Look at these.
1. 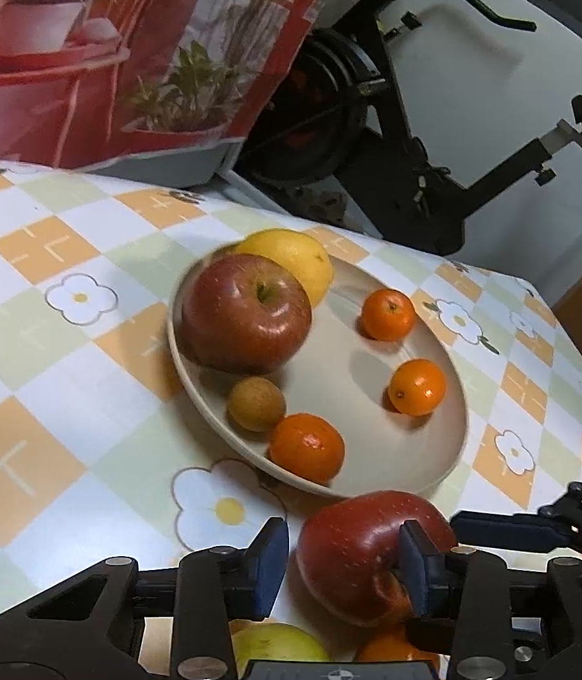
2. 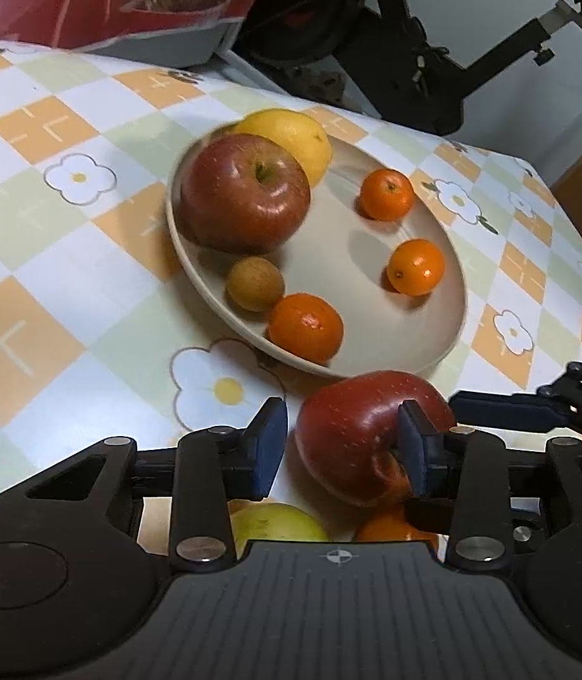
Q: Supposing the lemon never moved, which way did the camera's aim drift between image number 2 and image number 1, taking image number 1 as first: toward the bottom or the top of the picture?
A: The bottom.
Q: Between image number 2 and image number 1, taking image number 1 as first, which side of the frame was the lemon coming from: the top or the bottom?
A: The bottom.
